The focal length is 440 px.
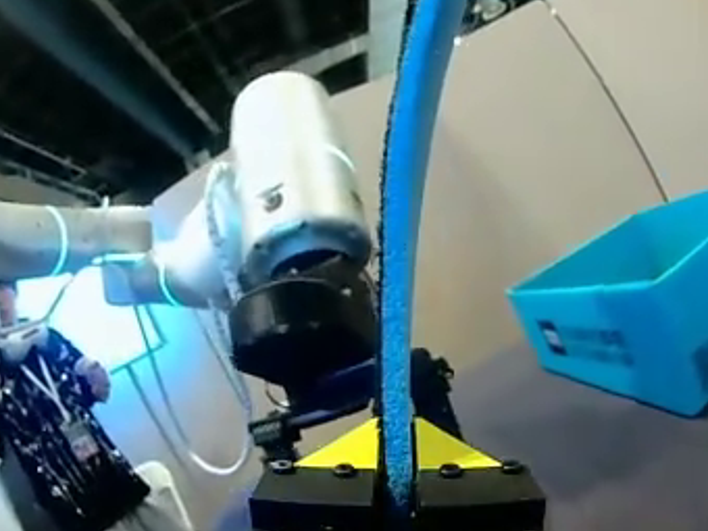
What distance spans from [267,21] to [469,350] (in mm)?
4948

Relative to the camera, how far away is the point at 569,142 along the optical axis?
1777mm

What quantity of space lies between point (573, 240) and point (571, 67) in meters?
0.835

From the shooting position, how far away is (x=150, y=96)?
16.695ft

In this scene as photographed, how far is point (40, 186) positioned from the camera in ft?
16.704

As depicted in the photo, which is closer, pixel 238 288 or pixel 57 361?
pixel 238 288

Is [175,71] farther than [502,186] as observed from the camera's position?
Yes

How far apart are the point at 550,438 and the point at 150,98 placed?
19.801 ft

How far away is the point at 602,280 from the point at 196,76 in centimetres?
604.1

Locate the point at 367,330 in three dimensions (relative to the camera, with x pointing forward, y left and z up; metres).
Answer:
(0.253, -0.008, -0.037)

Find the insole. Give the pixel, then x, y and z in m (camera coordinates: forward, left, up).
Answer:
(409, 167), at (0.085, -0.011, 0.019)

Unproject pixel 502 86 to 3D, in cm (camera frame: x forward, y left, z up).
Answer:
(184.6, -68.2, 84.3)

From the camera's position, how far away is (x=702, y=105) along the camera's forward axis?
1397 millimetres

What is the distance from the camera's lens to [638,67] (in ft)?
5.083

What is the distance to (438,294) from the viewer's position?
188.6 cm

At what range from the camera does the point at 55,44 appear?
3.326 m

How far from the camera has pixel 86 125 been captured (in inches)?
194.10

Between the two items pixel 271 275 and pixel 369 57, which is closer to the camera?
pixel 271 275
